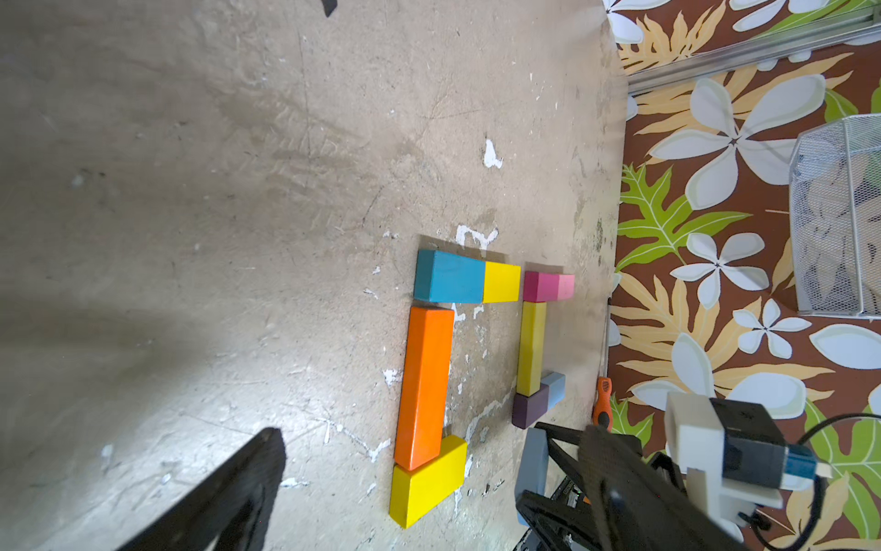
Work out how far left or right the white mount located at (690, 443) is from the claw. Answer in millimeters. Should be 138 mm right.
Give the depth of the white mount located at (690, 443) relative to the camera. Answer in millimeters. It's roughly 168 mm from the lens.
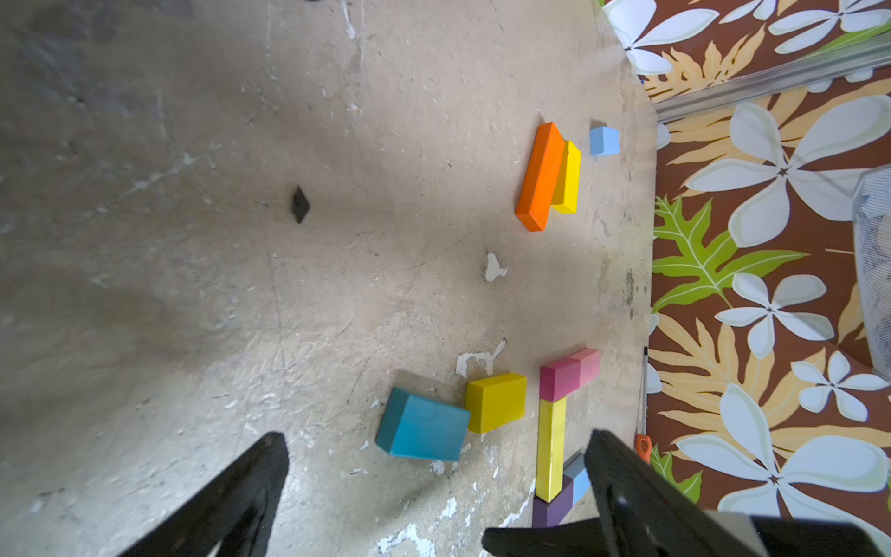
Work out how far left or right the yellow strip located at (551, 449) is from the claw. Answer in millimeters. Should be 104 mm right.
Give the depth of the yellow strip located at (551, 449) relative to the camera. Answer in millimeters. It's roughly 297 mm from the lens.
